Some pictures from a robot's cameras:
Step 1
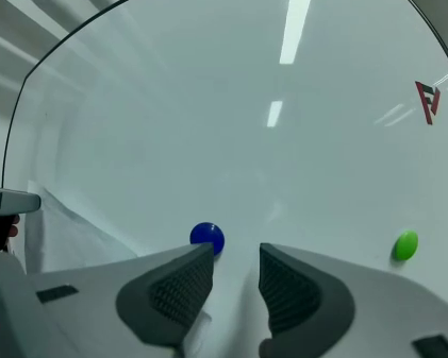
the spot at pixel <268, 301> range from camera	9 centimeters
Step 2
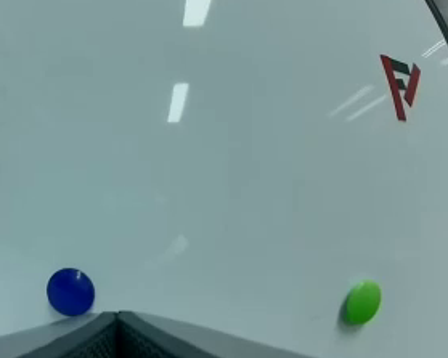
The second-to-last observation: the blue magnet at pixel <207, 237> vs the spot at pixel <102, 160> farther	the spot at pixel <102, 160>
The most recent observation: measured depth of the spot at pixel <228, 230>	14 centimeters
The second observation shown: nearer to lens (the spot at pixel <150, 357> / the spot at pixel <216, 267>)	the spot at pixel <150, 357>
